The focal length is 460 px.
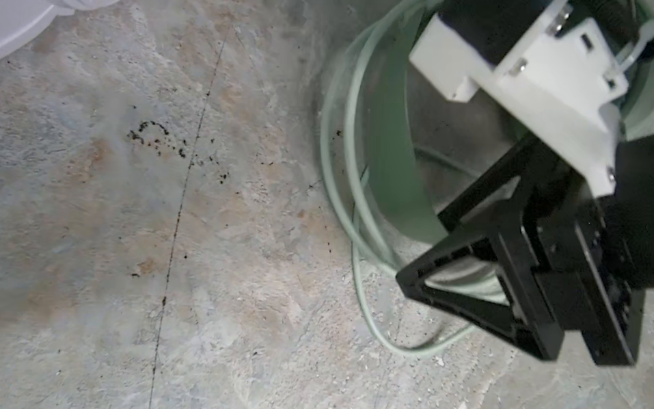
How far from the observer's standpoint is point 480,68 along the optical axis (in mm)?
177

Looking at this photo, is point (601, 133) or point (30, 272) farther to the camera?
point (30, 272)

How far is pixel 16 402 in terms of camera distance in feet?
0.683

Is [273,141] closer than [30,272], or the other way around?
[30,272]

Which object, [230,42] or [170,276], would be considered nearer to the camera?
[170,276]

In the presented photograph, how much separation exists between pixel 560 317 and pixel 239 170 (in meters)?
0.179

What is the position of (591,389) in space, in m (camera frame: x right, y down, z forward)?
(0.196, 0.129, 0.341)

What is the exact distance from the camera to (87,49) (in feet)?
0.825

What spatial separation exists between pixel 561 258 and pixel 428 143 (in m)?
0.170

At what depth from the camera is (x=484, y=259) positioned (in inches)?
7.54

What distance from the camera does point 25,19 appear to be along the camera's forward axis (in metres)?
0.213

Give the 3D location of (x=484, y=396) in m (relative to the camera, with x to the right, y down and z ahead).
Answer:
(0.105, 0.120, 0.305)

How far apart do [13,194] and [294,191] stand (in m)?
0.147

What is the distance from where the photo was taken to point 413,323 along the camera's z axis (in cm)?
29.5

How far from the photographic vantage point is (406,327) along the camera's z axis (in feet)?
0.961

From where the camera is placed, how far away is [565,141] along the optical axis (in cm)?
17.6

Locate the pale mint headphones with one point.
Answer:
[383, 141]

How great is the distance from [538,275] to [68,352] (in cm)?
21.7
